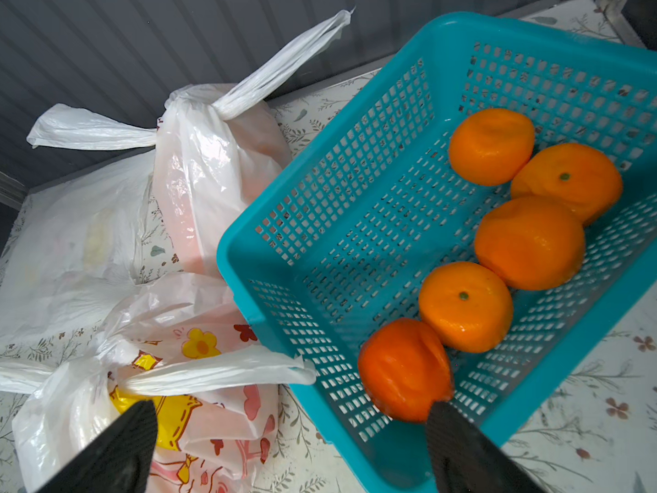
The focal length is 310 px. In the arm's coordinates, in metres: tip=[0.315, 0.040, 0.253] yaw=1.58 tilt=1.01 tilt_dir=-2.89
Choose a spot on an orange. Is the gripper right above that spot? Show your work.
Orange: pixel (465, 301)
Spot straight below the gripper: (379, 423)
Gap right in the image: about 0.082 m
Gap up in the image: about 0.084 m
Image right, in the arm's axes = (cos(yaw), sin(yaw)) = (cos(1.58), sin(1.58)) = (-0.009, 1.000)
Image up, in the arm's axes = (-sin(yaw), cos(yaw)) = (-1.000, -0.009)
Move = gap right * image right + gap up * image up = 0.082 * (-0.009, 1.000) + 0.084 * (-1.000, -0.009) = (-0.085, 0.081) m
Goal = tip + move = (0.315, 0.040) + (-0.085, 0.081) = (0.230, 0.121) m
Distance to move = sqrt((-0.085)^2 + 0.081^2) = 0.117 m
Lined up (within 0.02 m)? 0.117 >= 0.02, so no
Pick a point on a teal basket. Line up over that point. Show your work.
Teal basket: pixel (330, 251)
Spot straight below the gripper: (379, 423)
Gap right in the image: about -0.044 m
Gap up in the image: about 0.173 m
Image right, in the arm's axes = (cos(yaw), sin(yaw)) = (cos(1.58), sin(1.58)) = (-0.009, 1.000)
Image up, in the arm's axes = (-sin(yaw), cos(yaw)) = (-1.000, -0.009)
Move = gap right * image right + gap up * image up = -0.044 * (-0.009, 1.000) + 0.173 * (-1.000, -0.009) = (-0.173, -0.046) m
Goal = tip + move = (0.315, 0.040) + (-0.173, -0.046) = (0.142, -0.006) m
Distance to move = sqrt((-0.173)^2 + (-0.046)^2) = 0.179 m
Already lined up (within 0.02 m)? 0.179 >= 0.02, so no
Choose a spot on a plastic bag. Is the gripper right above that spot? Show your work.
Plastic bag: pixel (175, 350)
Spot straight below the gripper: (379, 423)
Gap right in the image: about -0.148 m
Gap up in the image: about 0.047 m
Image right, in the arm's axes = (cos(yaw), sin(yaw)) = (cos(1.58), sin(1.58)) = (-0.009, 1.000)
Image up, in the arm's axes = (-sin(yaw), cos(yaw)) = (-1.000, -0.009)
Move = gap right * image right + gap up * image up = -0.148 * (-0.009, 1.000) + 0.047 * (-1.000, -0.009) = (-0.046, -0.148) m
Goal = tip + move = (0.315, 0.040) + (-0.046, -0.148) = (0.269, -0.108) m
Distance to move = sqrt((-0.046)^2 + (-0.148)^2) = 0.155 m
Lined up (within 0.02 m)? 0.155 >= 0.02, so no
